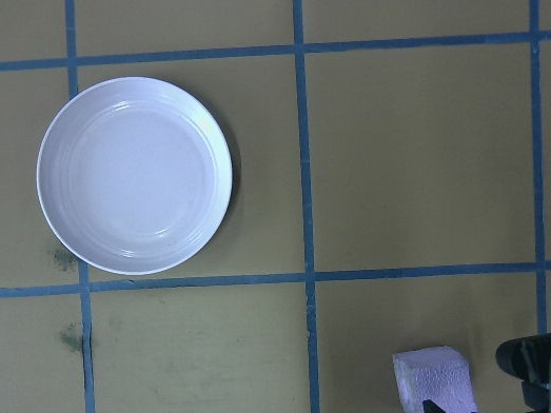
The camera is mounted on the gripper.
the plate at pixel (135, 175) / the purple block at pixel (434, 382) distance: 363mm
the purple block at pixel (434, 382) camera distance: 451mm
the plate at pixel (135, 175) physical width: 201mm
